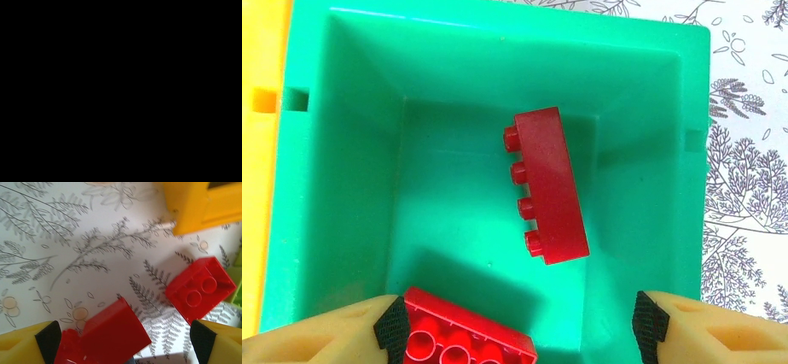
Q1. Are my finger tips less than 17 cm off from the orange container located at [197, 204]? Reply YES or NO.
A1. YES

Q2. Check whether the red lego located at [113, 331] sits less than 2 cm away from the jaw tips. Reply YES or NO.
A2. YES

